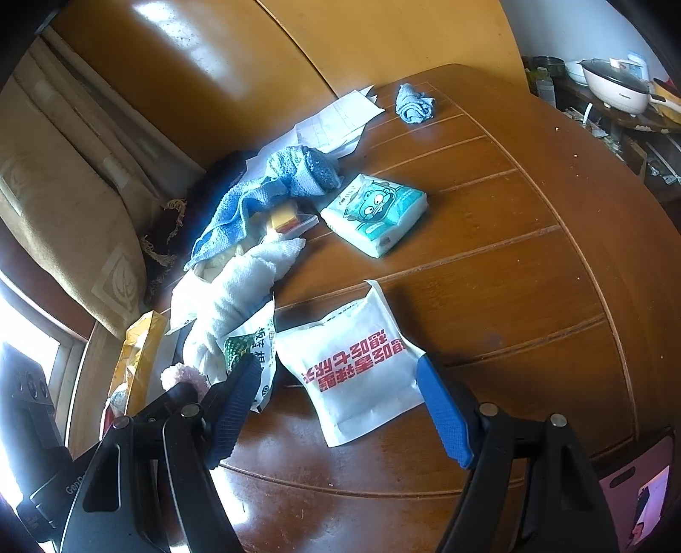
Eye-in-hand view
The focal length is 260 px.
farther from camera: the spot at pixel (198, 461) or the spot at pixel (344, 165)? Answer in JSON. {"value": "spot at pixel (344, 165)"}
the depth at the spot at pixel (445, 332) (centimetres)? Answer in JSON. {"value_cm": 12.9}
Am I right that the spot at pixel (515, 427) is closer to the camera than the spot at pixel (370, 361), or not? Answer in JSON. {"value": true}
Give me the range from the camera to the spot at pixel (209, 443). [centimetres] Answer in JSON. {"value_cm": 6.3}
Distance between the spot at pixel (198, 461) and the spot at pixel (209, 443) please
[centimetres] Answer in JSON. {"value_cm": 1.4}
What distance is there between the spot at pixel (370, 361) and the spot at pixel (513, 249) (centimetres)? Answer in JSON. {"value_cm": 10.6}
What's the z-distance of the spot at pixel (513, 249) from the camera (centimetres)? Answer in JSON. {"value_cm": 12.9}
